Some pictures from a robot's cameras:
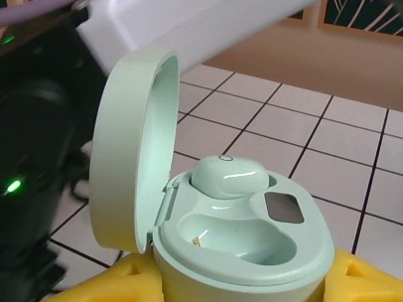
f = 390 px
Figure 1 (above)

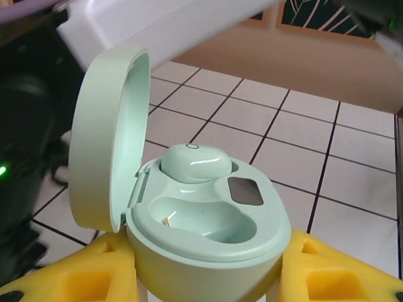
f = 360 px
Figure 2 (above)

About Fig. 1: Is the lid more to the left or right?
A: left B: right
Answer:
A: left
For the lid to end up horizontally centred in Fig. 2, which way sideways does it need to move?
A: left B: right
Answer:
B: right
